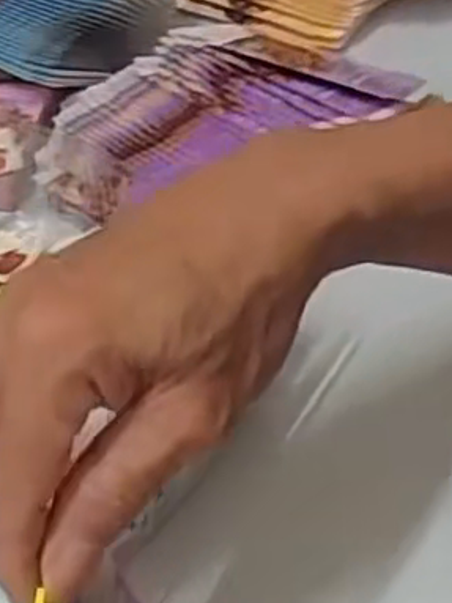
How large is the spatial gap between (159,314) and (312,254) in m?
0.051

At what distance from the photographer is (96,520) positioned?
0.273 metres

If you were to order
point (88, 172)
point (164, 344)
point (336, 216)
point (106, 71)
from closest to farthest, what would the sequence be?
point (164, 344)
point (336, 216)
point (88, 172)
point (106, 71)

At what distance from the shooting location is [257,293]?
27.1cm

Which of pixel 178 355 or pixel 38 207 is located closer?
pixel 178 355

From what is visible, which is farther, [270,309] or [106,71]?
[106,71]

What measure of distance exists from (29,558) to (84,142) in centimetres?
30.8

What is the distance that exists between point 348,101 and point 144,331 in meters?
0.323

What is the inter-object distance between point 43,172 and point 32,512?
1.029ft

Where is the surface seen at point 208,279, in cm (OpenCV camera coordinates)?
(-0.5, -0.6, 26.7)

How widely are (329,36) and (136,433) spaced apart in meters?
0.429

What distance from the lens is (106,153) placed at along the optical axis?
1.727ft

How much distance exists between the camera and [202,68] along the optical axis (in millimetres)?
569

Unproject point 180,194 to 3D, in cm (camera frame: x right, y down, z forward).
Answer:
(-1.3, -3.2, 28.6)

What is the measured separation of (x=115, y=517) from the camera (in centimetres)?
27.3

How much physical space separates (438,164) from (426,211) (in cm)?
1.6

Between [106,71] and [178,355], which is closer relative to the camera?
[178,355]

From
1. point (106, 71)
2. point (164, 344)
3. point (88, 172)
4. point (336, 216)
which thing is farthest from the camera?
point (106, 71)

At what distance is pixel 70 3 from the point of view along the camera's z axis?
0.607 meters

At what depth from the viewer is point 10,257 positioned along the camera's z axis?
0.517 m

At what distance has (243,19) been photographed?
0.657m

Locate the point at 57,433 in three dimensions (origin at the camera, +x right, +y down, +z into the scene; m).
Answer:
(-0.044, 0.034, 0.258)
